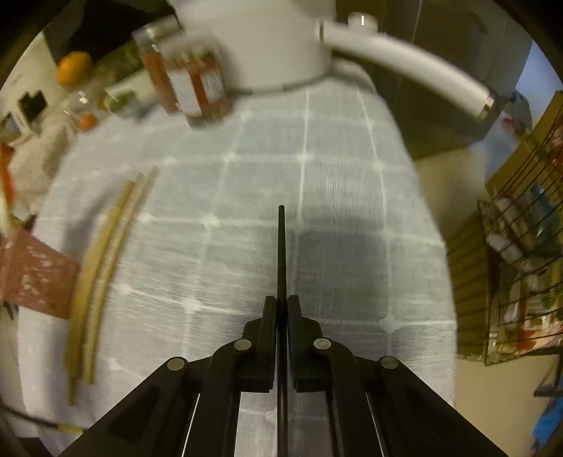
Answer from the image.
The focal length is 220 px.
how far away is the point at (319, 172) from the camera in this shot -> 18.0 cm or so.
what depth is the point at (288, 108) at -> I'd estimate 21.9 cm.
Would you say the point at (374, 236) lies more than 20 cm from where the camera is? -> no
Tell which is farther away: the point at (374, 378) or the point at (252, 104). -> The point at (252, 104).
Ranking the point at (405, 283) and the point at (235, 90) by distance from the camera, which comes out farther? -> Farther: the point at (235, 90)
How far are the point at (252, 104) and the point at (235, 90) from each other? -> Close to 3.9 cm.
